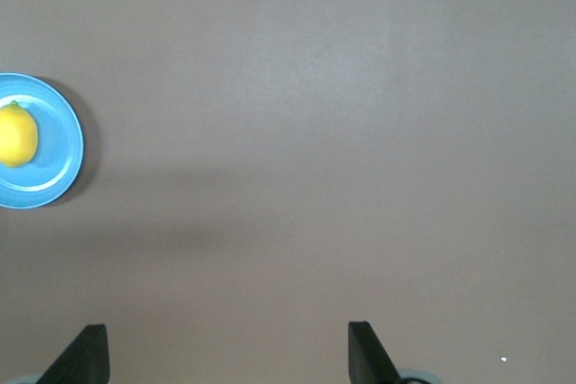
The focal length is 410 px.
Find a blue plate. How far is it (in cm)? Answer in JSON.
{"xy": [58, 143], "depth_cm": 61.2}
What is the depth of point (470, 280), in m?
0.66
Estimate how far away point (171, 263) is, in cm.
65.3
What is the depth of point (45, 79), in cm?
60.6
